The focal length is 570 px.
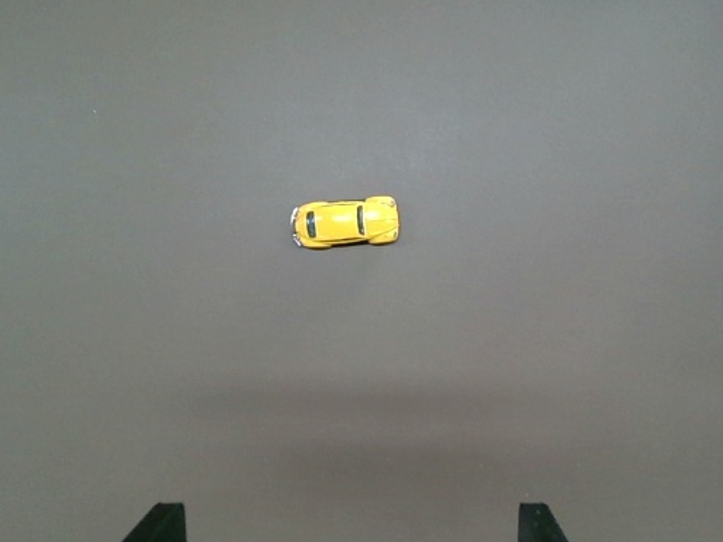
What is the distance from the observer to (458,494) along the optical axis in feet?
1.99

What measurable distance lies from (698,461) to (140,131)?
69.8 centimetres

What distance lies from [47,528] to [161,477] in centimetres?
14.4

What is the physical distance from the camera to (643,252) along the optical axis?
58.4cm

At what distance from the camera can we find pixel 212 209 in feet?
1.99

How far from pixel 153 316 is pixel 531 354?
407 mm

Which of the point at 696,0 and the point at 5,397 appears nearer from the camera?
the point at 696,0

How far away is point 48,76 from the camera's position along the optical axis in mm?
608

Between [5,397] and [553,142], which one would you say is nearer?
[553,142]

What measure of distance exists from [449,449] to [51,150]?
52.9cm

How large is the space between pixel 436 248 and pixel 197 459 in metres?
0.35

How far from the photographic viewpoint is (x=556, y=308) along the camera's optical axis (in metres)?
0.59

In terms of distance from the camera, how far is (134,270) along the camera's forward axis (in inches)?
24.14

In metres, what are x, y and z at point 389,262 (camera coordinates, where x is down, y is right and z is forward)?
(-0.008, 0.030, 0.599)

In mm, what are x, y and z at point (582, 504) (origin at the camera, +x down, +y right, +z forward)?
(259, 244, 599)

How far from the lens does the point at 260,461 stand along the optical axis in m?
0.61

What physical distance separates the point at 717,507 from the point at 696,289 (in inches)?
9.72

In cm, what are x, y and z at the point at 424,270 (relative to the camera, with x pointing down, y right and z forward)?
(0.0, 6.7, 59.8)

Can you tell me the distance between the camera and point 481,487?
604mm

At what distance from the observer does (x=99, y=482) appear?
62.5 centimetres
